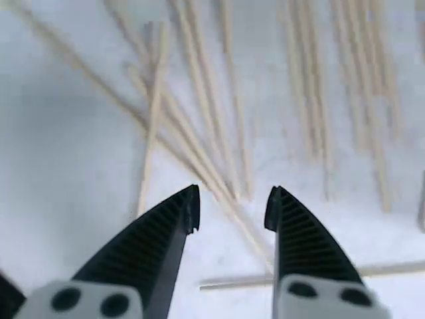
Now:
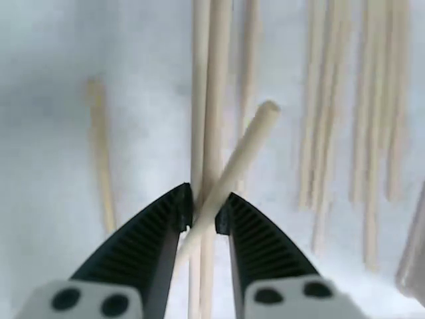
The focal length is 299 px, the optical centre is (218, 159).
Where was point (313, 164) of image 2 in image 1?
[311, 119]
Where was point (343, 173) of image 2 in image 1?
[342, 122]
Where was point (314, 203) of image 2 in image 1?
[319, 156]
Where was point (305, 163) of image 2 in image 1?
[302, 120]
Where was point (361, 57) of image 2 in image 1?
[338, 8]
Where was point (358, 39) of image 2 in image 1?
out of view
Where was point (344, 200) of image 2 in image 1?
[348, 148]
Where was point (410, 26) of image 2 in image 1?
out of view
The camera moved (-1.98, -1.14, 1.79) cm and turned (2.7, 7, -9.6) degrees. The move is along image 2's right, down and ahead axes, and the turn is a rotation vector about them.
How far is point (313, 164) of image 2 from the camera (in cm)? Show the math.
Match in image 1: (311, 119)
Lens distortion: small
Corrected for the turn = (311, 119) rotated by (-2.7, -7, 9.6) degrees = (276, 147)
Shift in x = 276 − 313 = -37 px
Pixels from centre = 276 − 218 = 58 px
Depth = (focal length × move right − pixels from centre × move ahead) / shift = (299 × (-1.98) − 58 × 1.79) / (-37) = (-592.02 − 103.82) / (-37) = -695.84 / (-37) = 18.8 cm
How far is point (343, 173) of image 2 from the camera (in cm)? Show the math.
Match in image 1: (342, 122)
Lens distortion: small
Corrected for the turn = (342, 122) rotated by (-2.7, -7, 9.6) degrees = (304, 155)
Shift in x = 304 − 343 = -39 px
Pixels from centre = 304 − 218 = 86 px
Depth = (focal length × move right − pixels from centre × move ahead) / shift = (299 × (-1.98) − 86 × 1.79) / (-39) = (-592.02 − 153.94) / (-39) = -745.96 / (-39) = 19.1 cm
